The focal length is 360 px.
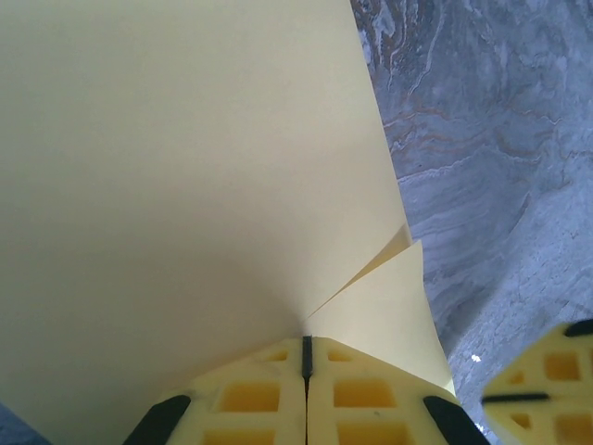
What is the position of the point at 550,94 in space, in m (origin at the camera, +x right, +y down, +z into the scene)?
(0.117, -0.060, 0.168)

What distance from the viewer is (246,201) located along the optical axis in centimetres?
7.5

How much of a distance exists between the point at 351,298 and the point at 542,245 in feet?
0.486

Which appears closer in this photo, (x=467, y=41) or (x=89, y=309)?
(x=89, y=309)

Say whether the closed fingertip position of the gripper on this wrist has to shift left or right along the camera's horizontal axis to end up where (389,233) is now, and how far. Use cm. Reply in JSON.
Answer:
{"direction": "right", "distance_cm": 2.5}

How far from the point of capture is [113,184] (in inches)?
2.37

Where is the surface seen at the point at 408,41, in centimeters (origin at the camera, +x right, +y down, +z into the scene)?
(3.0, -5.1, 10.2)

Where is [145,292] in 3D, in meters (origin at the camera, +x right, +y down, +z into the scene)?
(-0.028, 0.013, 0.066)

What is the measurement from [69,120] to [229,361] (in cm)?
5.5

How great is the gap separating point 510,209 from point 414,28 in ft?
0.323

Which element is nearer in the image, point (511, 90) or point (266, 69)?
point (266, 69)

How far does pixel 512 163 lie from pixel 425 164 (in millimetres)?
65

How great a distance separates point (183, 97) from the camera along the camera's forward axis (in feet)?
0.215

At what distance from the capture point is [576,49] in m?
0.179

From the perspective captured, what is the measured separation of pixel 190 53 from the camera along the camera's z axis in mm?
65

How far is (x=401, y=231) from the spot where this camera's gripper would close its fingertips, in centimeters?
4.8

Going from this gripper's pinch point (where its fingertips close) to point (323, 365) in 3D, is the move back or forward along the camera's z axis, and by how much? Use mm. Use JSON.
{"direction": "back", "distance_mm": 20}

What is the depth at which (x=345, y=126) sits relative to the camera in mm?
91

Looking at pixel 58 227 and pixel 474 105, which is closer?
pixel 58 227

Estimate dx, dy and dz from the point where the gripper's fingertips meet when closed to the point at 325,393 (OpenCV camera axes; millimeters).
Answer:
(3, -5, -30)

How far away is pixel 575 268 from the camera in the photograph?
0.239 m

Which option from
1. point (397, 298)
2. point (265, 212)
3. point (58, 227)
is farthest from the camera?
point (397, 298)

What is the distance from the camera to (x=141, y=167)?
0.205 ft

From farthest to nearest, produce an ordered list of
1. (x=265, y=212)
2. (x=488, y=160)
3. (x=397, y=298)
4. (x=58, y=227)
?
1. (x=488, y=160)
2. (x=397, y=298)
3. (x=265, y=212)
4. (x=58, y=227)

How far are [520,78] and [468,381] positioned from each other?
133mm

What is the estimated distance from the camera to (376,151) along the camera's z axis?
10.0 cm

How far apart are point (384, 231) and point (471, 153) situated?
54mm
